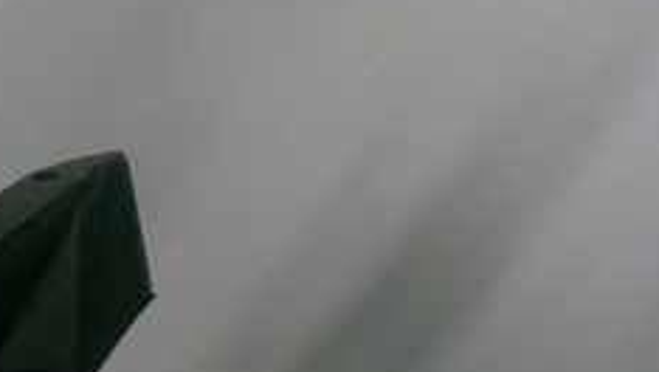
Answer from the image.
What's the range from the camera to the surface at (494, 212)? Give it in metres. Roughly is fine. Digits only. 0.14
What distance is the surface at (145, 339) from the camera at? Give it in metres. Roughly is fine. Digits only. 0.15
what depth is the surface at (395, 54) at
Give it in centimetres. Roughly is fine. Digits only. 14
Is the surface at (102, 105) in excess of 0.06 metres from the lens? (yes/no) Yes.
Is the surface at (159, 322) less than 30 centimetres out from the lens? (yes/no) Yes.
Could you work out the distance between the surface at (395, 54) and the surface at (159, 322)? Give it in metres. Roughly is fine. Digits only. 0.08
